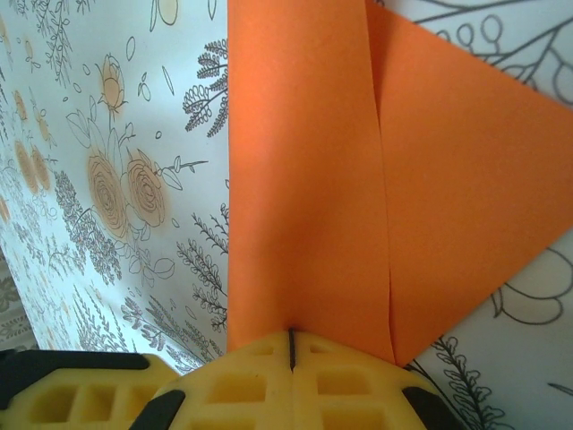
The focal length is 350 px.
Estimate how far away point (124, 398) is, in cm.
10.0
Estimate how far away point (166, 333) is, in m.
0.16
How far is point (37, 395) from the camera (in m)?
0.09
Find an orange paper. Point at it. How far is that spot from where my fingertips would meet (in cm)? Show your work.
Where the fingertips would meet: pixel (293, 347), depth ≈ 9.3 cm
Orange paper: pixel (400, 183), depth ≈ 5.9 cm
Forward = object depth - fingertip depth = 5.9 - 9.3 = -3.4 cm
Right of the fingertips ≈ 1.8 cm
Down from the fingertips ≈ -4.1 cm
Total distance = √(forward² + right² + down²) = √((-3.4)² + 1.8² + (-4.1)²) = 5.6 cm
